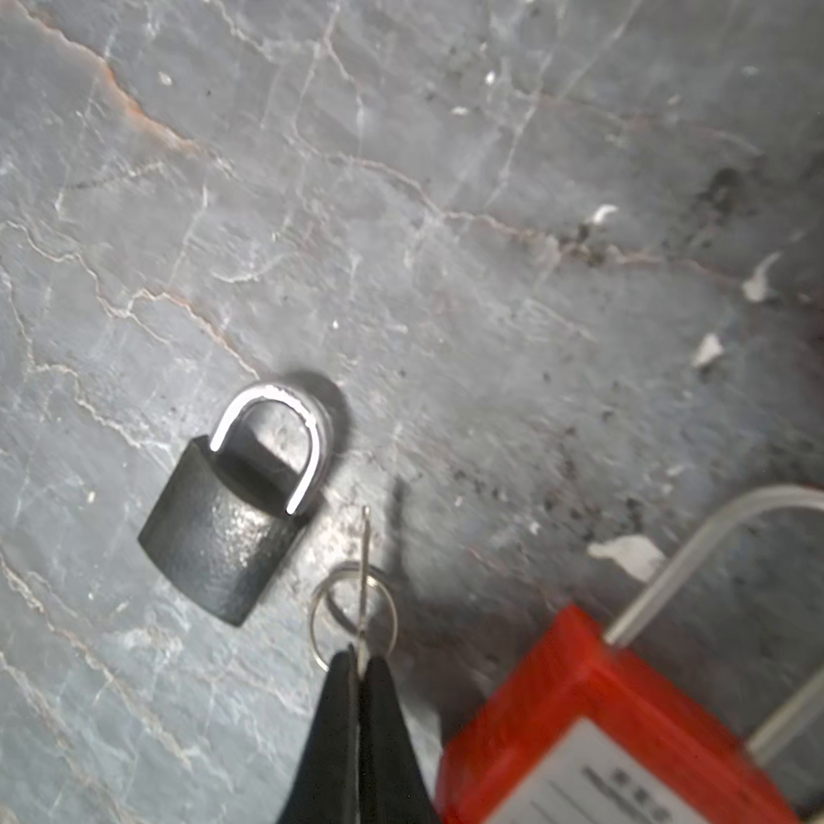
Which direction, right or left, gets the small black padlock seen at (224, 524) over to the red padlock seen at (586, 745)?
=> right
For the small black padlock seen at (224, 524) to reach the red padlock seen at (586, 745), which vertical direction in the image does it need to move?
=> down
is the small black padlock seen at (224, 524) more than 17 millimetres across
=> yep
